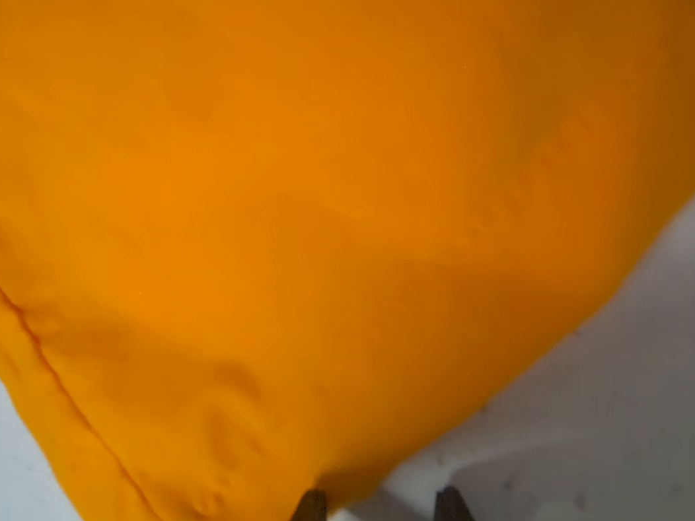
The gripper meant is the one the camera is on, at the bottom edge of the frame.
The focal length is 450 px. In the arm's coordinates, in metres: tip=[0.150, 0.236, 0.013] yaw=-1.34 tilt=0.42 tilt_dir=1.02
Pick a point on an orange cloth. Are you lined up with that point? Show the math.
Orange cloth: at (265, 141)
Spot straight below the gripper: (383, 492)
Error right in the image ≈ -0.019 m
Error up in the image ≈ 0.071 m
Image right, in the arm's axes = (cos(yaw), sin(yaw)) = (cos(-1.34), sin(-1.34)) = (0.229, -0.973)
Image up, in the arm's axes = (-sin(yaw), cos(yaw)) = (0.973, 0.229)
Move = error right * image right + error up * image up = -0.019 * (0.229, -0.973) + 0.071 * (0.973, 0.229) = (0.065, 0.035) m
Goal = tip + move = (0.150, 0.236) + (0.065, 0.035) = (0.215, 0.271) m
Distance to move = sqrt(0.065^2 + 0.035^2) = 0.074 m
Lined up (within 0.02 m)? 0.074 >= 0.02, so no
